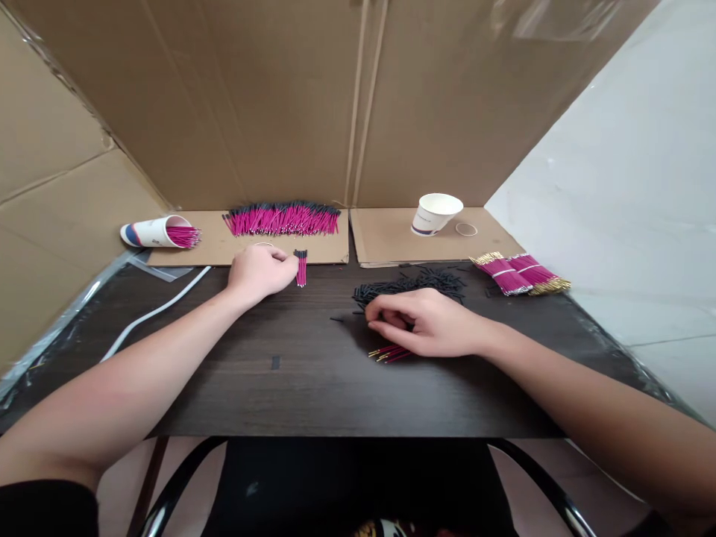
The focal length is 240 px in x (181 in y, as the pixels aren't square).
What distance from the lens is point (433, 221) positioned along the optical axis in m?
0.447

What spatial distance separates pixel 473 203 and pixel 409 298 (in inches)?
16.87

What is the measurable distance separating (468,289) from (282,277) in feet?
1.010

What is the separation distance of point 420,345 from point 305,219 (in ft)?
1.157

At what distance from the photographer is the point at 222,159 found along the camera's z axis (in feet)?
1.279

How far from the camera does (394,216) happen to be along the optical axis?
0.535m

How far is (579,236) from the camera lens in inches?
16.26

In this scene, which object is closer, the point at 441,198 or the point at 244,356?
the point at 244,356

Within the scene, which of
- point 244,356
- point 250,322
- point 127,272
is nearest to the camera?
point 244,356

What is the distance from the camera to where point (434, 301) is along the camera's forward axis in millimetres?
272

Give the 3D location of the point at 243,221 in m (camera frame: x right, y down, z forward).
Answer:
(-0.232, -0.126, 0.455)

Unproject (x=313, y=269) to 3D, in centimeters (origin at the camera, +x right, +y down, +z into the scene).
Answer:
(-8.2, 0.2, 42.2)

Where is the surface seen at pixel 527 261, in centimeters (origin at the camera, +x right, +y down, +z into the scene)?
(29.2, -1.5, 45.1)

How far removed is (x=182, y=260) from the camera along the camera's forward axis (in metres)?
0.393

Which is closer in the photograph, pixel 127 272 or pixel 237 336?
pixel 237 336

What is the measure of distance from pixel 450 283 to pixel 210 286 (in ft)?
1.331

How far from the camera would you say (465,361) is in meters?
0.327

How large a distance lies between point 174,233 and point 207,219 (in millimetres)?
88

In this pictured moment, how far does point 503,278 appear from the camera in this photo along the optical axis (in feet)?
1.378

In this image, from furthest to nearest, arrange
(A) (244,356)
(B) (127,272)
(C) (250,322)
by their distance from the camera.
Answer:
(B) (127,272) > (C) (250,322) > (A) (244,356)

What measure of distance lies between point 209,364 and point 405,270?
0.357 meters

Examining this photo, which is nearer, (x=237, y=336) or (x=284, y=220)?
(x=237, y=336)

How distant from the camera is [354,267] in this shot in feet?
1.421
